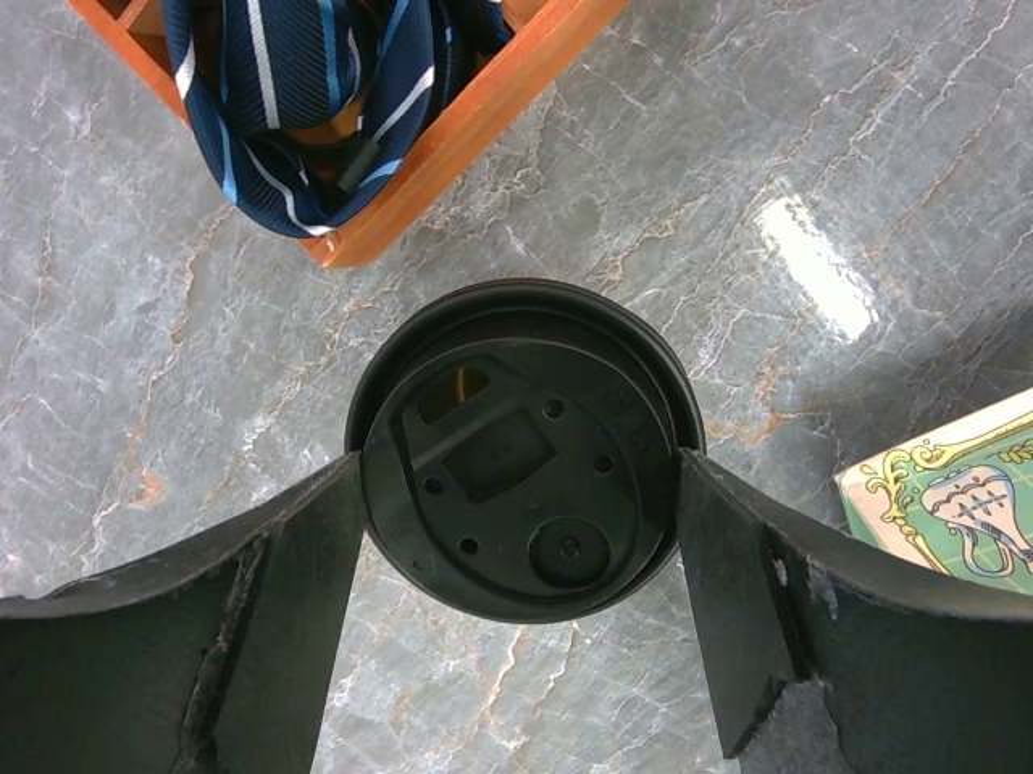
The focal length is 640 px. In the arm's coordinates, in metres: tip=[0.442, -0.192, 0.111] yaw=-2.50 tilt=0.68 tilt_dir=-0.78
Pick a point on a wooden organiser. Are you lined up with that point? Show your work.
Wooden organiser: at (554, 28)
Where the gripper would land, going straight down: (518, 468)
Offset right in the image ≈ 0.005 m
Offset up in the image ≈ 0.110 m
Image right, in the arm's axes = (cos(yaw), sin(yaw)) = (cos(-2.50), sin(-2.50)) = (-0.801, -0.598)
Image up, in the arm's axes = (-sin(yaw), cos(yaw)) = (0.598, -0.801)
Move = offset right · image right + offset up · image up = 0.005 · (-0.801, -0.598) + 0.110 · (0.598, -0.801) = (0.062, -0.091) m
Target = tip + move = (0.442, -0.192) + (0.062, -0.091) = (0.504, -0.283) m
Length of the move = √(0.062² + (-0.091)²) = 0.110 m
Lined up (within 0.02 m)? 0.110 ≥ 0.02, so no
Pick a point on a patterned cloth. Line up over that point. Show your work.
Patterned cloth: at (292, 60)
Where the gripper would land, going straight down: (518, 468)
Offset right in the image ≈ -0.063 m
Offset up in the image ≈ 0.099 m
Image right, in the arm's axes = (cos(yaw), sin(yaw)) = (cos(-2.50), sin(-2.50)) = (-0.801, -0.598)
Image up, in the arm's axes = (-sin(yaw), cos(yaw)) = (0.598, -0.801)
Move = offset right · image right + offset up · image up = -0.063 · (-0.801, -0.598) + 0.099 · (0.598, -0.801) = (0.110, -0.042) m
Target = tip + move = (0.442, -0.192) + (0.110, -0.042) = (0.552, -0.234) m
Length of the move = √(0.110² + (-0.042)²) = 0.118 m
Lined up before the move (within 0.02 m)? 0.118 ≥ 0.02, so no
